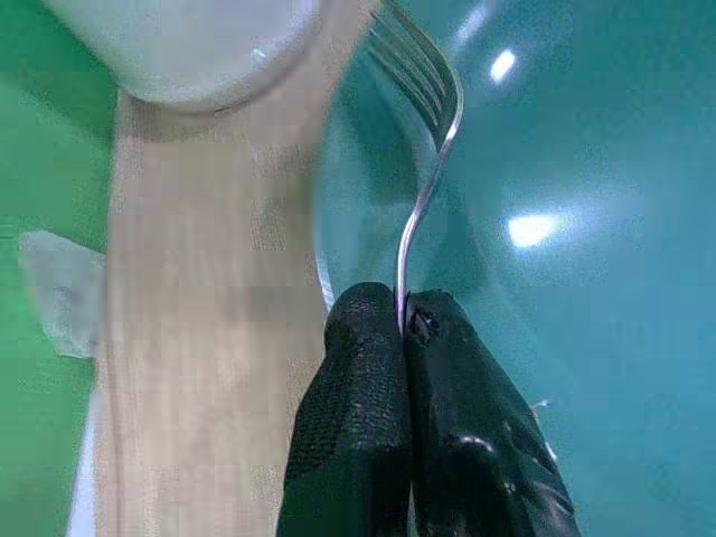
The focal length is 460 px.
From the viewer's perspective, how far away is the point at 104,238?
0.206 m

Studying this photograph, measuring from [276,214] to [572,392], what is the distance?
0.385ft

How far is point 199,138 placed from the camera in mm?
202

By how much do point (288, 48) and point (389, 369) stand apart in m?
0.178

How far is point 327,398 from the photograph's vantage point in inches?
2.60

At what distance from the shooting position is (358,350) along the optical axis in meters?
0.071

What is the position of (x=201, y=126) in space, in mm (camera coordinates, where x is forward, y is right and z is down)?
(203, -71, -63)

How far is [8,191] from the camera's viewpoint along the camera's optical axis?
0.178m

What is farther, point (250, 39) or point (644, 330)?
point (250, 39)

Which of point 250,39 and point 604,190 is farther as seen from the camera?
point 250,39

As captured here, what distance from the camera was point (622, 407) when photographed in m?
0.123

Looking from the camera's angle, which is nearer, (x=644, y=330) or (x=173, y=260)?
(x=644, y=330)

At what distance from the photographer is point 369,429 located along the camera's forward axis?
0.060 m

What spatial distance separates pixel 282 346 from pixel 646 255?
11.6cm

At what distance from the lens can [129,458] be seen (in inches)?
6.47

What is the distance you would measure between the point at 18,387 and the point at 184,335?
0.062 meters

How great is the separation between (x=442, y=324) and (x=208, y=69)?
157 mm

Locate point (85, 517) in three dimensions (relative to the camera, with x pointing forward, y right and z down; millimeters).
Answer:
(161, -98, 89)

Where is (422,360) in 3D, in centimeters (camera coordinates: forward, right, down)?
(7.1, 0.9, 1.5)

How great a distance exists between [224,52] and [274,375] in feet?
0.419

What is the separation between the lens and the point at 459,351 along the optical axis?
0.069m
